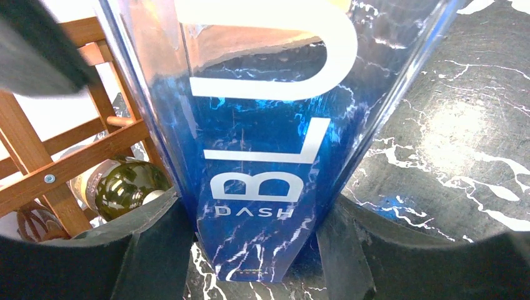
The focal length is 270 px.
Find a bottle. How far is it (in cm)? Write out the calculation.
Pixel: (125, 181)
Edges: (84, 202), (156, 166)
Size in the image = √((156 − 84)² + (202 − 166)²) = 80 px
Actual size ≈ 8.2 cm
Distance from the camera = focal length × actual size / size in the image = 270 × 8.2 / 80 = 27.7 cm
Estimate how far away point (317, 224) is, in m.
0.112
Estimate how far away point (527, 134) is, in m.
0.172
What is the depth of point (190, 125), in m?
0.063
